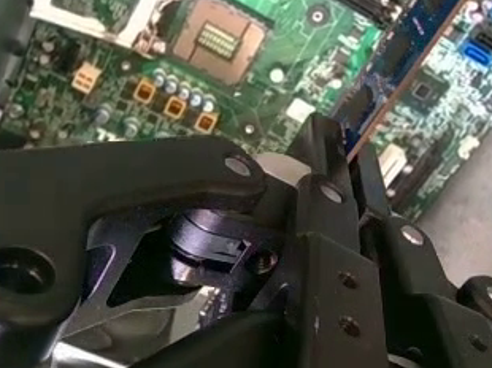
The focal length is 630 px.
(1) Is the processor chip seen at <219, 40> less broad than 0.025m?
Solution: no
(2) Could you work out how the green motherboard seen at <257, 48> must move to reach the processor chip seen at <219, 40>, in terms of the camera's left/right, up/down and forward/back?
Solution: left: 0.020m, up: 0.004m and back: 0.000m
